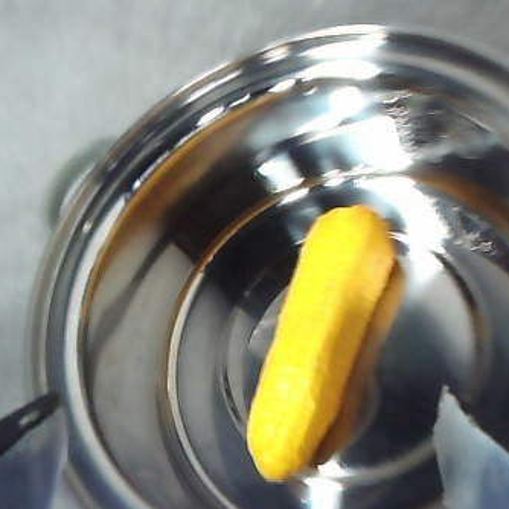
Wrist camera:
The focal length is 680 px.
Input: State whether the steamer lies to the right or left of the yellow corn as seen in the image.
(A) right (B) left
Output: B
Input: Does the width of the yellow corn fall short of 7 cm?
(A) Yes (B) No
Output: A
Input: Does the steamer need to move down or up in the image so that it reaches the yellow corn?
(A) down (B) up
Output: A
